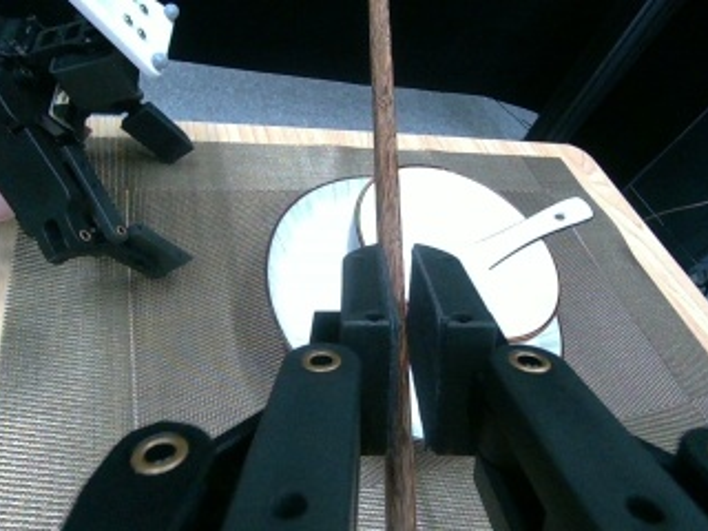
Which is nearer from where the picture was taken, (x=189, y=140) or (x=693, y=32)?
(x=189, y=140)

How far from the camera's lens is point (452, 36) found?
1334mm

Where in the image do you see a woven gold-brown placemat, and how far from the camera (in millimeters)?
[69, 332], 233 millimeters

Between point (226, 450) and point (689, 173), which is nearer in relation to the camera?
point (226, 450)

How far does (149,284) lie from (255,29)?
113.5 cm

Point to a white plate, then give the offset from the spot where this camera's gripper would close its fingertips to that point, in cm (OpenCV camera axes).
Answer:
(308,255), offset (-3.5, -1.2, 17.7)

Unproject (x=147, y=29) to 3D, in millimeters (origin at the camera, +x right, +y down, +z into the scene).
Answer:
(-88, -100, 201)

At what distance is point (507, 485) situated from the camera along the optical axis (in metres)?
0.070

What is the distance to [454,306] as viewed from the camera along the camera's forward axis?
8.1cm

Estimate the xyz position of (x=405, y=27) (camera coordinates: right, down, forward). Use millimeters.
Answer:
(140, -639, 1288)

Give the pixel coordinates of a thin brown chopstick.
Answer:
(383, 133)

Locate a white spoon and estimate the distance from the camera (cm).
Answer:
(532, 226), 26.9 cm

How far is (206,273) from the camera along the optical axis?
277 mm

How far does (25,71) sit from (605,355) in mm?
367

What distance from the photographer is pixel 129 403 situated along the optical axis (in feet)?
0.728

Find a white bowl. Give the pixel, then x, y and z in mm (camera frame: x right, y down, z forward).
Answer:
(474, 233), at (70, -18, 278)

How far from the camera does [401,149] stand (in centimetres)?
41.2

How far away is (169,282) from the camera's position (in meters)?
0.267

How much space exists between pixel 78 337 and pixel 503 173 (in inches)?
14.07

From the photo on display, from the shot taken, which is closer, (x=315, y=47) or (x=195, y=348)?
(x=195, y=348)

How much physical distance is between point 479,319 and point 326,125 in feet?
4.127

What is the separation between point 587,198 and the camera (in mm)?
452
